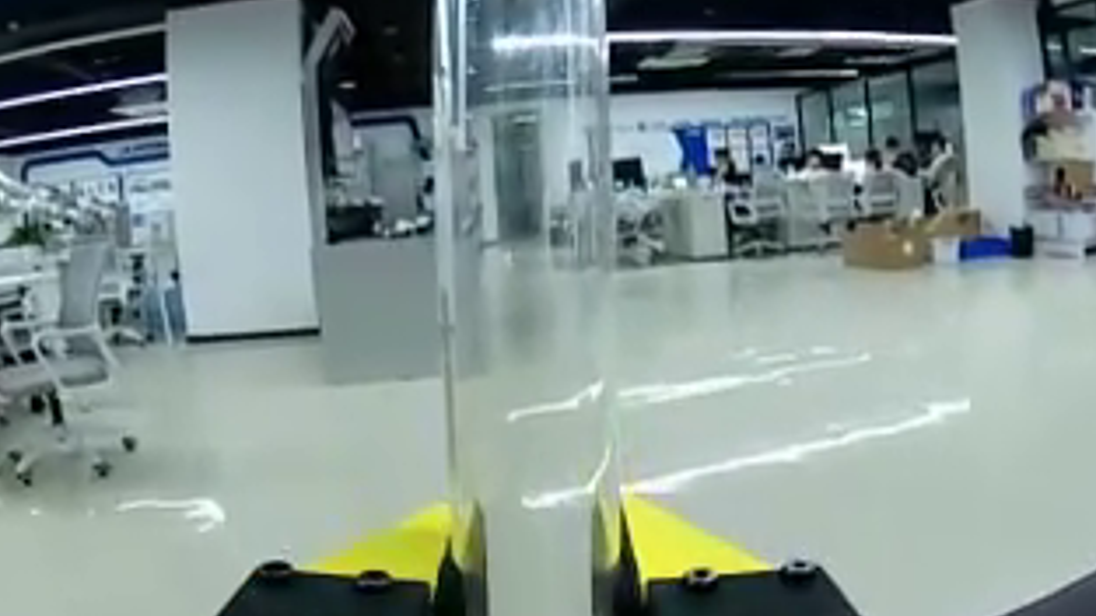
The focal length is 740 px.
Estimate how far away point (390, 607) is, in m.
0.082
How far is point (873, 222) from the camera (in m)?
5.650
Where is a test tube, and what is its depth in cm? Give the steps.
Position in the image: (523, 194)
Endpoints: (446, 376), (607, 369)
Apparent size = sqrt((607 - 446)^2 + (376 - 369)^2) = 161 px
True size ≈ 2.2 cm
Depth = focal length * true size / apparent size = 740 * 2.2 / 161 = 10.1 cm
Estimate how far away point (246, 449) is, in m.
2.689
